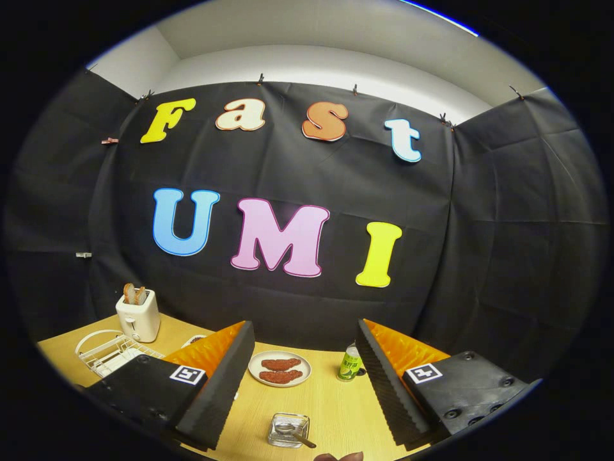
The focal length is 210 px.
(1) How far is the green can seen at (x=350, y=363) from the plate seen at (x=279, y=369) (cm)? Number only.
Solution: 21.6
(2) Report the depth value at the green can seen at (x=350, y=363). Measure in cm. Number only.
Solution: 46.4
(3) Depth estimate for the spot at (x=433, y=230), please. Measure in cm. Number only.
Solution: 85.7
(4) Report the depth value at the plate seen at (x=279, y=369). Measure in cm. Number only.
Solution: 50.1
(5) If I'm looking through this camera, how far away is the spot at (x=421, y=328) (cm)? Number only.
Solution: 84.4
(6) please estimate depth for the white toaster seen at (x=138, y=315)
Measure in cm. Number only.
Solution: 44.1
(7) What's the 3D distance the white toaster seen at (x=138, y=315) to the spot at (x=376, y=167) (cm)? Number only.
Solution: 109.5
